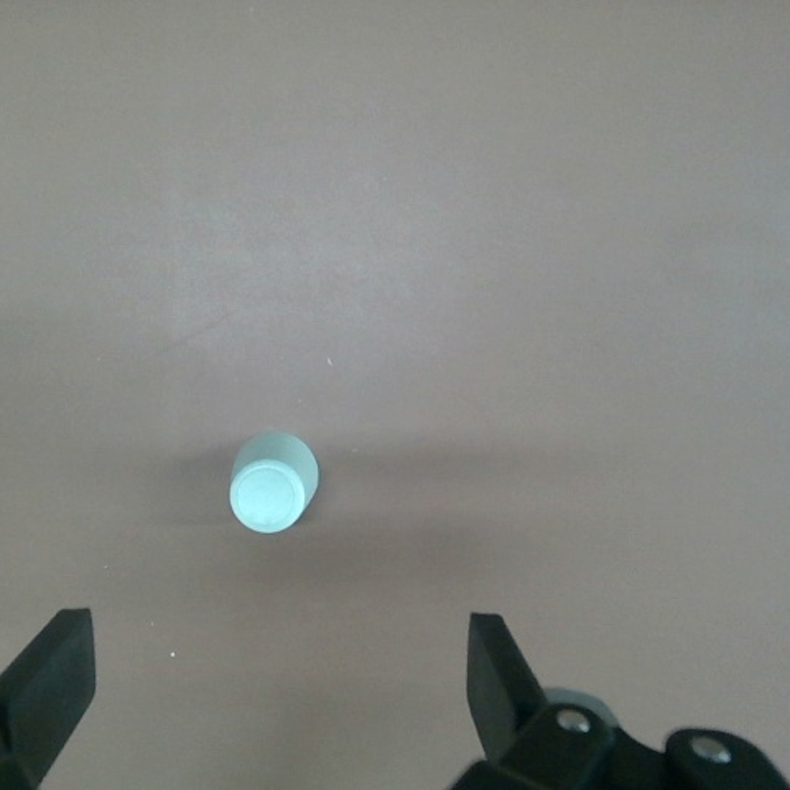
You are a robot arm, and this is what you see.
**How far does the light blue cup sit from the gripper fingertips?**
31.0 centimeters

